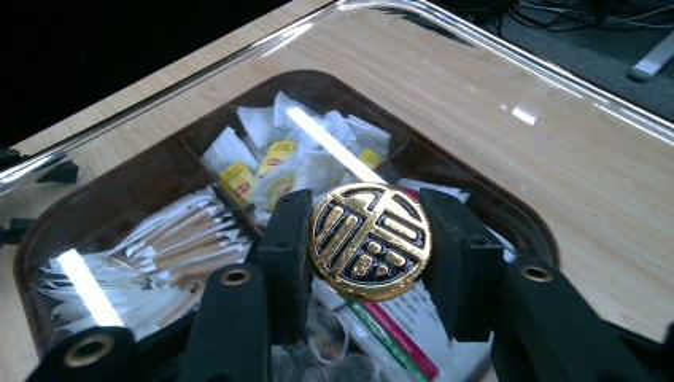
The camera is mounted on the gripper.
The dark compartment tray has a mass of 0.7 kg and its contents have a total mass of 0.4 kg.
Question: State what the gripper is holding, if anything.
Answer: The gripper is holding a round gold piece with a dark raised pattern.

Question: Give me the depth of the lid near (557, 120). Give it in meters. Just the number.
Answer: 0.326

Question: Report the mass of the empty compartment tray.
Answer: The empty compartment tray has a mass of 0.7 kg.

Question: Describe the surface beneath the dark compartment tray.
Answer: The tray is on a light wood-grain tabletop.

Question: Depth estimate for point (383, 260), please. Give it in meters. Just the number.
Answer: 0.085

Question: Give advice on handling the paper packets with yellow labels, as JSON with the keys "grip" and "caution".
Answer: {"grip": "pinch one packet lightly by its edge", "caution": "avoid squeezing hard, as the thin paper can tear"}

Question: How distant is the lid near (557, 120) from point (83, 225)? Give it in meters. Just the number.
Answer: 0.410

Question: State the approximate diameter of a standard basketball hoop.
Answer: About 46 cm (18 inches)

